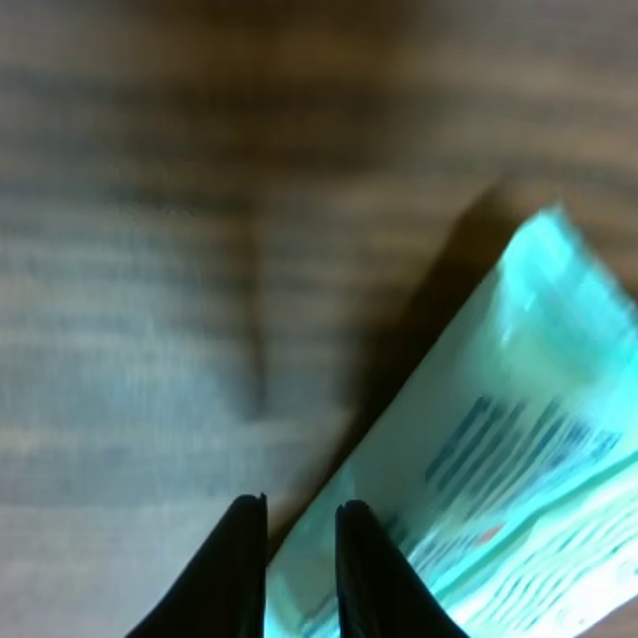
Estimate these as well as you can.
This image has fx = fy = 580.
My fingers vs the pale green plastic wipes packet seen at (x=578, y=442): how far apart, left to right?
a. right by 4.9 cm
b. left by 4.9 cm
a.
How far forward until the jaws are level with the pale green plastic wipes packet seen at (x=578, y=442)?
1.3 cm.
